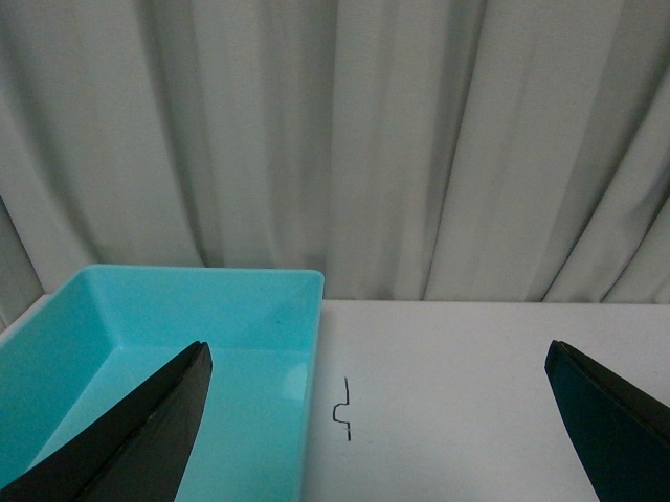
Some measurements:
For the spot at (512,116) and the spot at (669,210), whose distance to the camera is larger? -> the spot at (669,210)
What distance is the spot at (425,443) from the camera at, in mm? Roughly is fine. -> 366 mm
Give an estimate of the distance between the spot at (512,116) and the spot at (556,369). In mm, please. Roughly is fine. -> 351 mm
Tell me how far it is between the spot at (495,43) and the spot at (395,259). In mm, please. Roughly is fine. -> 248 mm
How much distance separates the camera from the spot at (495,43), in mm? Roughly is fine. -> 359 mm
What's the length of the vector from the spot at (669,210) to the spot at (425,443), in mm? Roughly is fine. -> 374 mm
